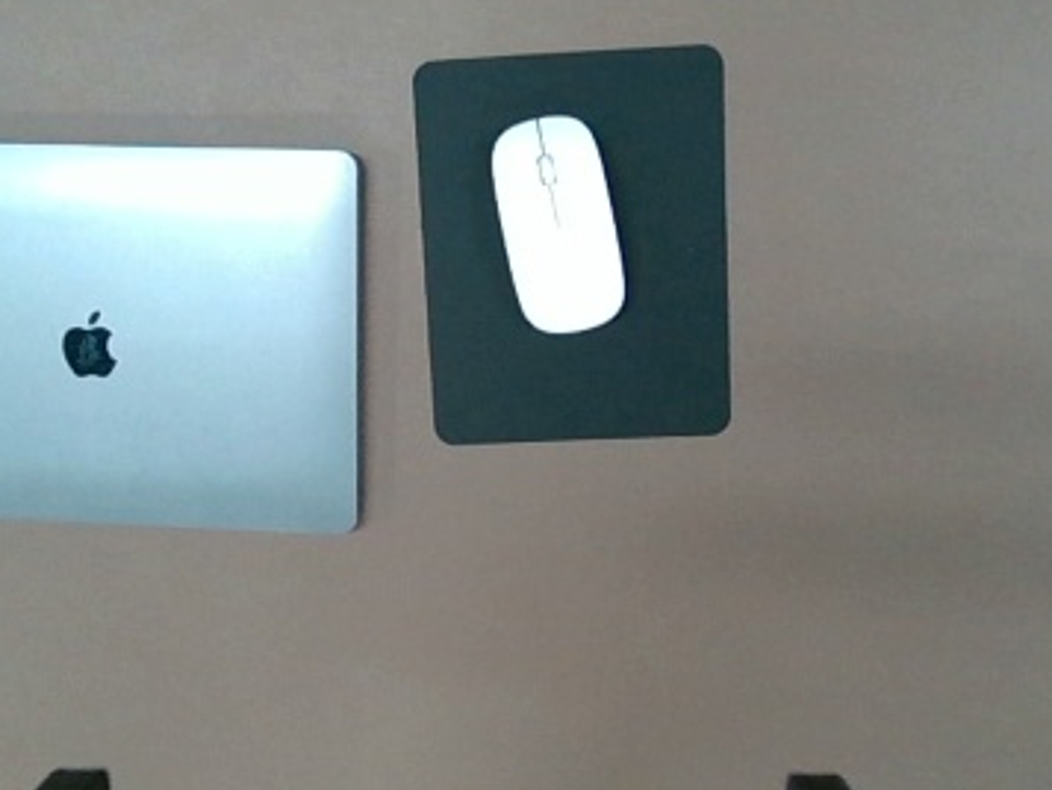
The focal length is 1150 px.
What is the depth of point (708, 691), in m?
0.66
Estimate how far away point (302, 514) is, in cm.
64.8
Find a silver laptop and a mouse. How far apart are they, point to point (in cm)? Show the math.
Silver laptop: pixel (81, 331), depth ≈ 63.5 cm
Mouse: pixel (546, 160), depth ≈ 59.4 cm
Difference in the image plane ≈ 27.2 cm
Depth difference = 63.5 − 59.4 = 4.1 cm
Total distance = √(difference in the image plane² + depth difference²) = √(27.2² + 4.1²) = 27.5 cm
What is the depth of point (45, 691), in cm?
68.1
